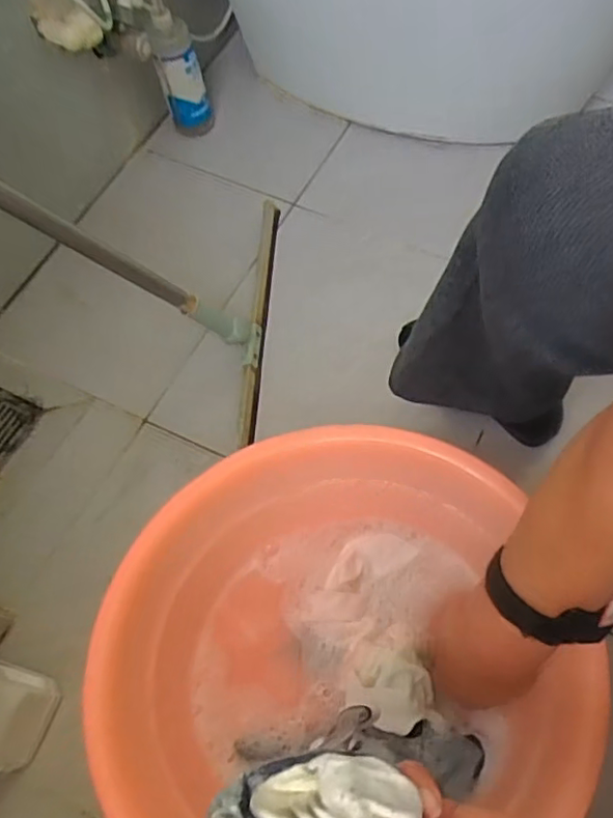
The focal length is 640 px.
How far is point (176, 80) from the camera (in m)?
0.912
